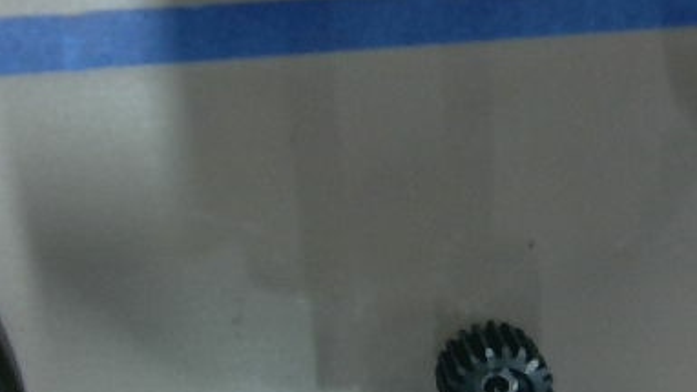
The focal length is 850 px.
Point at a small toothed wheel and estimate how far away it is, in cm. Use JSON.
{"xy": [491, 367], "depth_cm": 16.2}
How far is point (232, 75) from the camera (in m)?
0.151
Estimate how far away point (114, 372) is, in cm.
16.6
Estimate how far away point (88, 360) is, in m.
0.164
